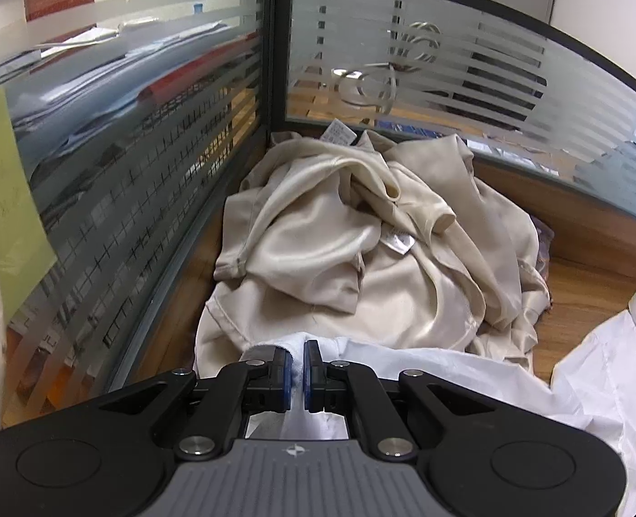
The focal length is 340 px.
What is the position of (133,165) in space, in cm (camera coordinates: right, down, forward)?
(-10.7, -5.5, 17.2)

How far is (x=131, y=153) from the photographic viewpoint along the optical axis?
0.167 m

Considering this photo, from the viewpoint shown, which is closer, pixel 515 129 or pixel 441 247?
pixel 441 247

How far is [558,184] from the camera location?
1.411 feet

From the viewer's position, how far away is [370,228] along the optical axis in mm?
321

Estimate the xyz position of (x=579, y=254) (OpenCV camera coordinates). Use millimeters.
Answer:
(504, -10, 508)

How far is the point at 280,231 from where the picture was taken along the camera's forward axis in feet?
0.903

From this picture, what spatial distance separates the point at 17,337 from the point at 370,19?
44.7 cm

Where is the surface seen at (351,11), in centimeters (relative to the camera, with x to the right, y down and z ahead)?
(4.5, -30.1, 33.1)

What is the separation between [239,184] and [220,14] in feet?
0.597

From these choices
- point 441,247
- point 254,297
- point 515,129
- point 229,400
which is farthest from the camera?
point 515,129

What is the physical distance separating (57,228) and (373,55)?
39.8 centimetres

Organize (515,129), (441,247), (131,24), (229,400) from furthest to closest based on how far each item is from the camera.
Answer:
(515,129) > (441,247) > (131,24) > (229,400)

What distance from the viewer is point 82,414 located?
0.058 meters

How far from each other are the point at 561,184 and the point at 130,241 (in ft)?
1.870

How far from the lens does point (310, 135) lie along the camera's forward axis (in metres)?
0.447

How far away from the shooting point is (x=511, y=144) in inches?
16.30

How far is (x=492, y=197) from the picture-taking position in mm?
429

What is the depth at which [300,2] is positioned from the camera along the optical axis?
1.075 feet

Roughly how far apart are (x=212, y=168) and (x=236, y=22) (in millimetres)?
148

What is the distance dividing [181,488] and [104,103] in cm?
16.7

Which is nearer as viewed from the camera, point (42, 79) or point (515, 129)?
point (42, 79)
